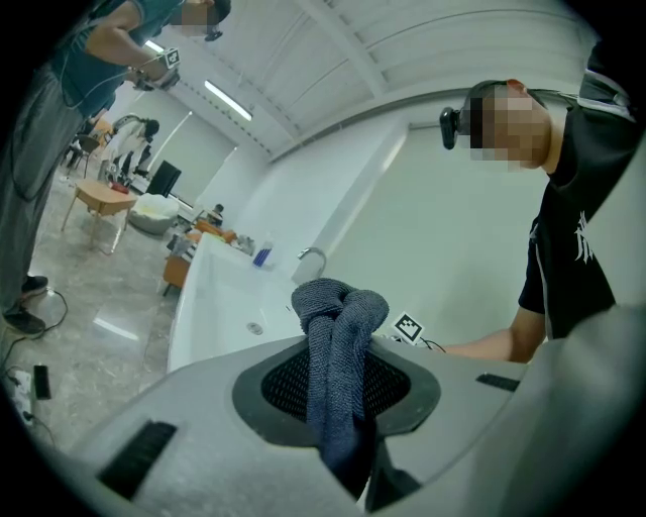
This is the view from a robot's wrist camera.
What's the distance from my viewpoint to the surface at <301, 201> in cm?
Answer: about 131.6 cm
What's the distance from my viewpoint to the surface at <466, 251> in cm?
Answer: about 53.4 cm
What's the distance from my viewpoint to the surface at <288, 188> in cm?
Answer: about 174.7 cm
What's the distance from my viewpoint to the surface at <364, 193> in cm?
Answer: about 103.2 cm
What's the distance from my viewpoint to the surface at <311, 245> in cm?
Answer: about 90.5 cm
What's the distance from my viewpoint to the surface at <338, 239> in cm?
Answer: about 100.5 cm
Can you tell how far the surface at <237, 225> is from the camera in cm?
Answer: about 275.8 cm
